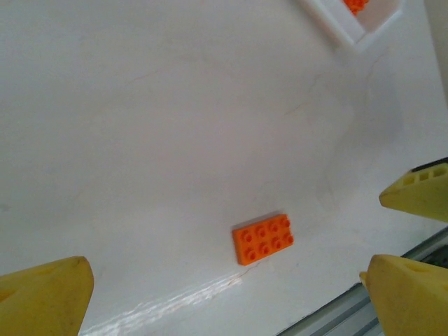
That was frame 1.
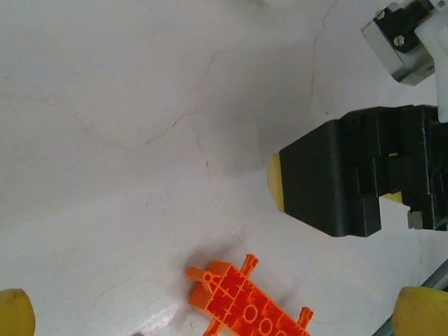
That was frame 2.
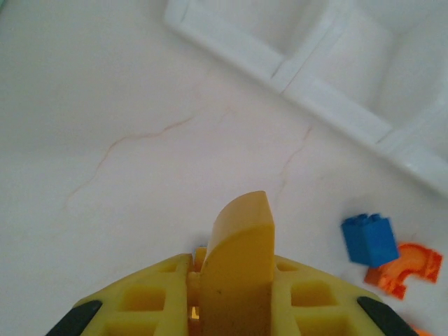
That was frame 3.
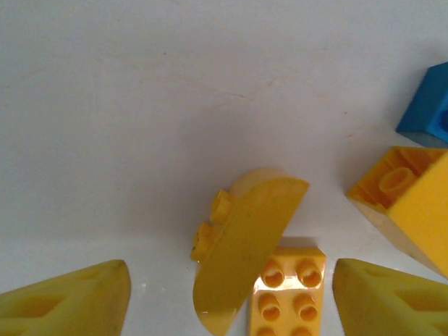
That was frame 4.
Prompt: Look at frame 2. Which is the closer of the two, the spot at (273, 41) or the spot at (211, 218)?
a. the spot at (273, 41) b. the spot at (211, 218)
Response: b

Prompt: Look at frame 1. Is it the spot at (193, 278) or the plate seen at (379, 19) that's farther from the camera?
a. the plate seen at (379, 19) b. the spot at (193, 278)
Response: a

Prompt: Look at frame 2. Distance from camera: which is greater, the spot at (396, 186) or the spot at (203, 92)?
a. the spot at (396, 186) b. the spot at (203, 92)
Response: b

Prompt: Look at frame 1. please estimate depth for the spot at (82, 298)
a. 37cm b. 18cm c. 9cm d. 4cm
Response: c

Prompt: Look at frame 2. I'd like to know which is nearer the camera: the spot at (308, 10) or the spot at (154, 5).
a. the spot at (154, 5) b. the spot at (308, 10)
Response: a

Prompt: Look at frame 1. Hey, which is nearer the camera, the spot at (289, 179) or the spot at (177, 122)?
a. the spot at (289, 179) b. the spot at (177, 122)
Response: b

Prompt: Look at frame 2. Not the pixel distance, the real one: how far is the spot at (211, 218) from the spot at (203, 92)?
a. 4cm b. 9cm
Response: b

